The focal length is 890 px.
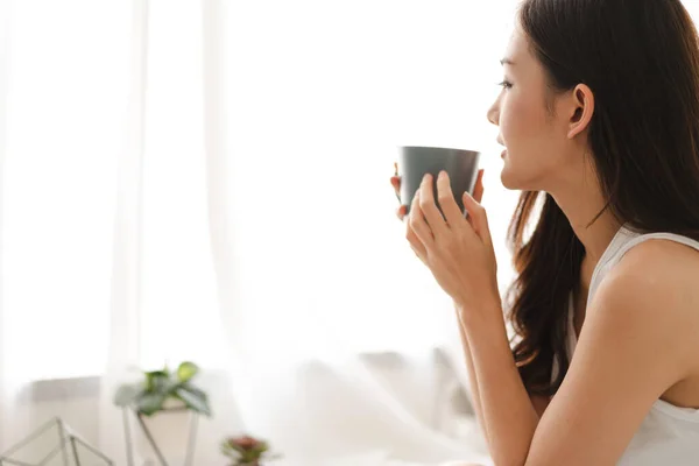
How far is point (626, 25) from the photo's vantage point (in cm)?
108

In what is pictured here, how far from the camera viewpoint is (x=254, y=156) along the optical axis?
2.29 metres

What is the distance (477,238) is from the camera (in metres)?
1.19

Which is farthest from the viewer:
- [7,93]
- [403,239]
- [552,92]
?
[403,239]

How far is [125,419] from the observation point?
2174mm

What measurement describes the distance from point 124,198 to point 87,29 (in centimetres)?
41

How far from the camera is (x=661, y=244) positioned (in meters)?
1.08

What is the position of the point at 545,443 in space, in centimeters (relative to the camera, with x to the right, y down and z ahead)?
(23, 25, 107)

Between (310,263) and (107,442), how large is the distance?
669 mm

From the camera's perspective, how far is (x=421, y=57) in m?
2.42

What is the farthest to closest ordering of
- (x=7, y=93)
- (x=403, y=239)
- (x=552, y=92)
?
(x=403, y=239) > (x=7, y=93) > (x=552, y=92)

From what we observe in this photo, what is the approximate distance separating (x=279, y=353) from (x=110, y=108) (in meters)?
0.75

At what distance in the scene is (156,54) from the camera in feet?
7.20

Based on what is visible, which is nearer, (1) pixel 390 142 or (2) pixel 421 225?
(2) pixel 421 225

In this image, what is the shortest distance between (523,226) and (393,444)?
45.7 inches

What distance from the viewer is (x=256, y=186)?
230cm

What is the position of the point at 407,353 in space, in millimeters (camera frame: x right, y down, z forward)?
(159, 332, 2461)

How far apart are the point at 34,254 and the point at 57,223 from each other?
0.09 meters

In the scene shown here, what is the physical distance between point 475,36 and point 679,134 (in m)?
1.42

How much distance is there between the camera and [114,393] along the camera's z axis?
7.06 ft

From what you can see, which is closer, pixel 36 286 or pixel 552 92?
pixel 552 92

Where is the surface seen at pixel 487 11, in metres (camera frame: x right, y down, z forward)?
(0.38, -0.61, 2.46)

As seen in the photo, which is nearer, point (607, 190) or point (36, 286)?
point (607, 190)
